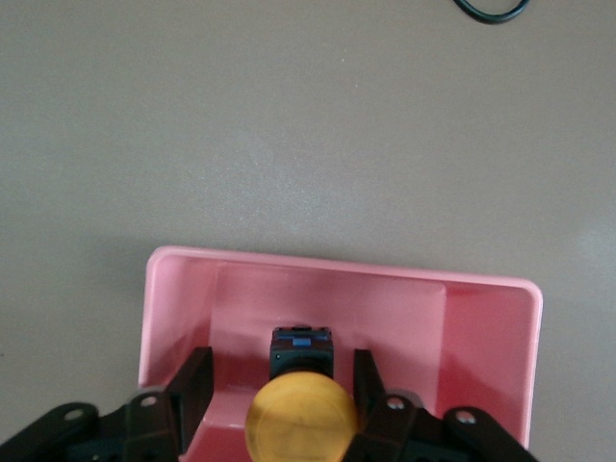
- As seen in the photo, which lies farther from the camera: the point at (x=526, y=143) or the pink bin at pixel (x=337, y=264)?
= point at (x=526, y=143)
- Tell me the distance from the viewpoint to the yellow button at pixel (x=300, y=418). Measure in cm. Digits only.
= 12.2
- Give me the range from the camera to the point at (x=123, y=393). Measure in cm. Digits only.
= 20.1
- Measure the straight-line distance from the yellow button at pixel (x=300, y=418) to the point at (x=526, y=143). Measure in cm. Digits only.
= 18.6
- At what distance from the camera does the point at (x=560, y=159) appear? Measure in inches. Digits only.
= 8.1
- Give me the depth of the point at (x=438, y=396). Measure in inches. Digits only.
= 7.9
